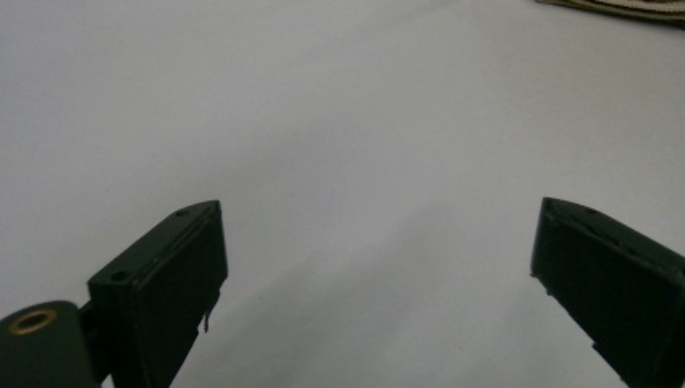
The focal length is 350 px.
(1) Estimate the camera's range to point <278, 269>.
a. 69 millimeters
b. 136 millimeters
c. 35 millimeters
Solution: b. 136 millimeters
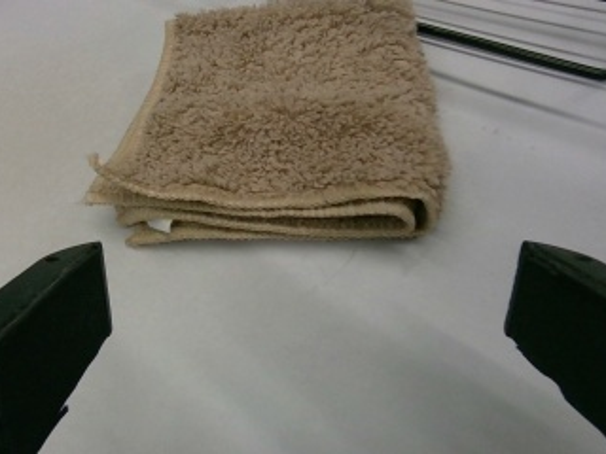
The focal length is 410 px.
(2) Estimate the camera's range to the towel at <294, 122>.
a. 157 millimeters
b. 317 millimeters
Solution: a. 157 millimeters
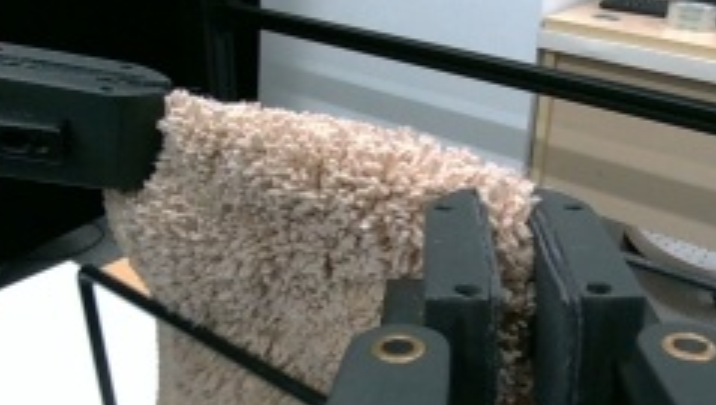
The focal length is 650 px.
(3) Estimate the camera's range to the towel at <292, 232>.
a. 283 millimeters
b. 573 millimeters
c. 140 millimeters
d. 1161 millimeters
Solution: c. 140 millimeters
